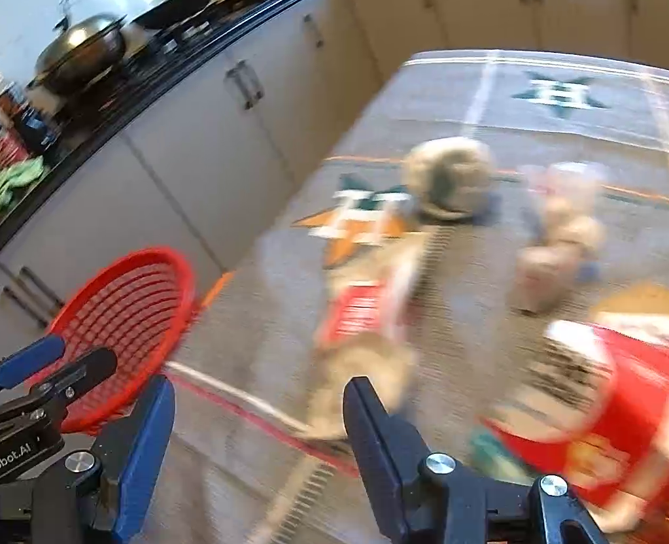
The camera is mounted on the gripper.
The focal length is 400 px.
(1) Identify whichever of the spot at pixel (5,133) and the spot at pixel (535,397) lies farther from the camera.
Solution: The spot at pixel (5,133)
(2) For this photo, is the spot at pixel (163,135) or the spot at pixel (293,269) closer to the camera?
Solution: The spot at pixel (293,269)
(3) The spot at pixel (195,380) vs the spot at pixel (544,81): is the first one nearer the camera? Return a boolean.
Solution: True
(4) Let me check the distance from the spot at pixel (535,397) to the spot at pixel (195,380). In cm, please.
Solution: About 20.4cm
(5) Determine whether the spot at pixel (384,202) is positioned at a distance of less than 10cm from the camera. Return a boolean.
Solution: False
